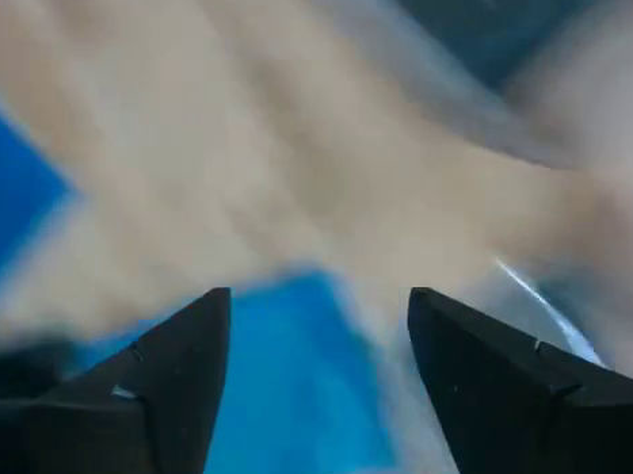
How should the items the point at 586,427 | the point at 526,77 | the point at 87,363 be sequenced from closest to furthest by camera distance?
the point at 586,427, the point at 526,77, the point at 87,363

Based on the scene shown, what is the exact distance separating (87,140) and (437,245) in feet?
0.72

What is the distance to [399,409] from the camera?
289 mm

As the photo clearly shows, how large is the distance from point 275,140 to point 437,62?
9.7 centimetres

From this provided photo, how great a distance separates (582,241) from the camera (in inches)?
10.00

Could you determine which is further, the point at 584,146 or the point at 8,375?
the point at 8,375

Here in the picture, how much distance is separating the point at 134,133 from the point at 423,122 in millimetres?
169

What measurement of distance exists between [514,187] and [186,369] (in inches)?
8.95

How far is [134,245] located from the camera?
27.6 centimetres

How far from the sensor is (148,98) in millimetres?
254

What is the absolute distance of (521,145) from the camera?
24.5 cm

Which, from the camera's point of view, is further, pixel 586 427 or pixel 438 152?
pixel 438 152

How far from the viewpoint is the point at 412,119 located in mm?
247

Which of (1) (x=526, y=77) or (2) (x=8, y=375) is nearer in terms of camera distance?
(1) (x=526, y=77)

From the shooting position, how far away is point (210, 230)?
0.27 meters

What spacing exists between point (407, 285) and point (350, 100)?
11.2 cm

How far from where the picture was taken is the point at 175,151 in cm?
26.0

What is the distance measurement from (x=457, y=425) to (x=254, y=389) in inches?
9.02

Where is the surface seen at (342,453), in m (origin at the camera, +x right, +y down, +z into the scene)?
(0.017, 0.147, 0.300)

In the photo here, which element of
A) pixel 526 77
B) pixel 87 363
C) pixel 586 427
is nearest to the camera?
pixel 586 427

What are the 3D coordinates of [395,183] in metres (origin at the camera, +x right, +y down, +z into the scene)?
(0.044, -0.031, 0.255)

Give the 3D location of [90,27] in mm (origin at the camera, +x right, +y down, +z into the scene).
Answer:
(-132, -122, 248)

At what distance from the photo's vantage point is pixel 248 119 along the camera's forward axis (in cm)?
25.3
